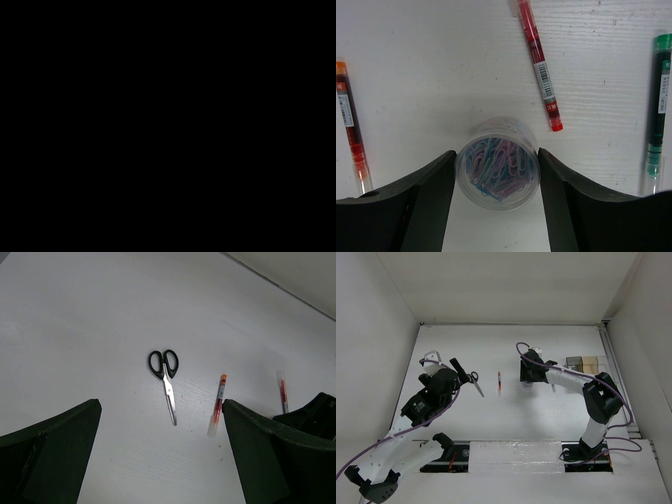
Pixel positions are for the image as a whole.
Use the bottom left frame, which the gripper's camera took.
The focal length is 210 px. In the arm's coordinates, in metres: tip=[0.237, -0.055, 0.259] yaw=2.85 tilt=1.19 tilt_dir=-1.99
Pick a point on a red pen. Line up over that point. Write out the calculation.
Red pen: pixel (219, 399)
Spot straight below the gripper: (126, 425)
Offset right in the picture ≈ 0.195 m
Offset up in the picture ≈ 0.057 m
Picture right, in the arm's axes = (cos(yaw), sin(yaw)) = (cos(2.85), sin(2.85)) = (-0.958, 0.287)
Picture up, in the arm's axes = (-sin(yaw), cos(yaw)) = (-0.287, -0.958)
Move = offset right * picture right + offset up * picture up = 0.195 * (-0.958, 0.287) + 0.057 * (-0.287, -0.958) = (-0.203, 0.001) m
Goal = tip + move = (0.237, -0.055) + (-0.203, 0.001) = (0.034, -0.054) m
Length of the move = sqrt((-0.203)^2 + 0.001^2) = 0.203 m
Lined up before moving (within 0.02 m)? 0.203 >= 0.02, so no
